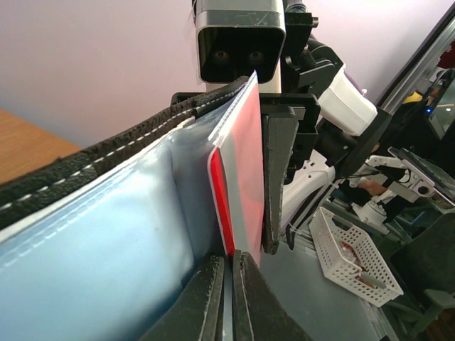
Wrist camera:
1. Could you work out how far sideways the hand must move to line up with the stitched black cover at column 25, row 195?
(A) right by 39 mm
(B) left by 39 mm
(B)
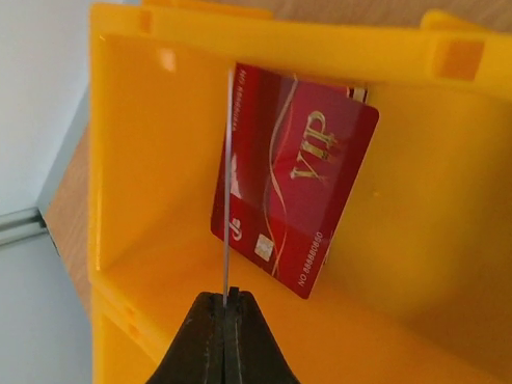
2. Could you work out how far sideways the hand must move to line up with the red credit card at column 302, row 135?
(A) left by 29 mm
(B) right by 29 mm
(B)
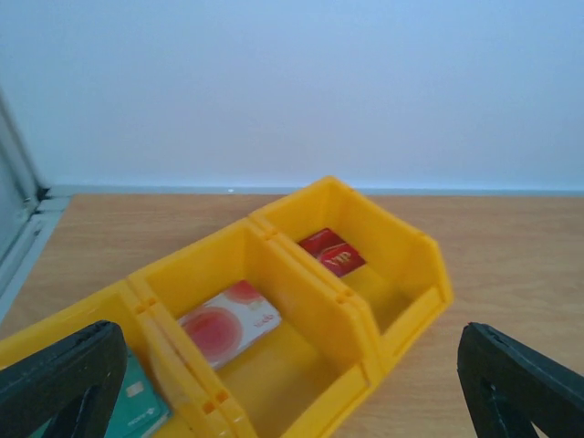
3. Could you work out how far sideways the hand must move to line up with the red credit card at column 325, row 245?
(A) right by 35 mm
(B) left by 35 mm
(A)
